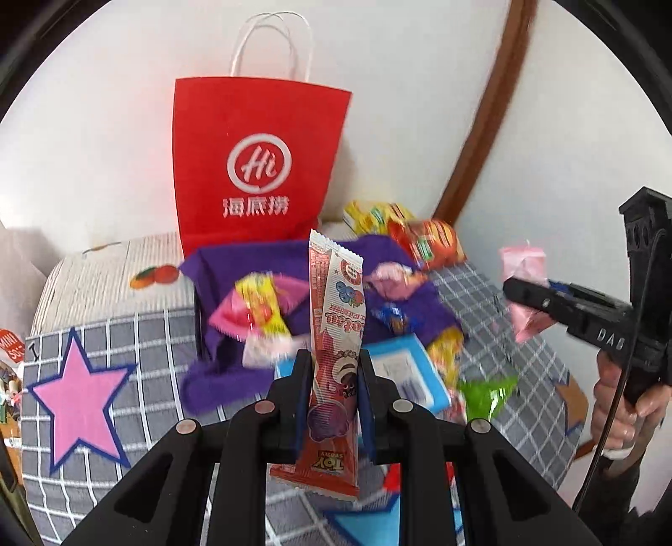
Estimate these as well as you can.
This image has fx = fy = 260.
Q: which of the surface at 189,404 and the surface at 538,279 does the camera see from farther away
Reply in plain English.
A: For the surface at 189,404 versus the surface at 538,279, the deeper object is the surface at 189,404.
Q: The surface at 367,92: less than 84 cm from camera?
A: Yes.
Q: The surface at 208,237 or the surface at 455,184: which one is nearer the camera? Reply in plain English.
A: The nearer to the camera, of the surface at 208,237 and the surface at 455,184, is the surface at 208,237.
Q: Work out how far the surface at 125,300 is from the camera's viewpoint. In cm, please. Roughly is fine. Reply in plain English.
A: The surface at 125,300 lies at roughly 27 cm from the camera.
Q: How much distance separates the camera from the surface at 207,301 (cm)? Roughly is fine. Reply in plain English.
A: The distance from the camera to the surface at 207,301 is 29 cm.
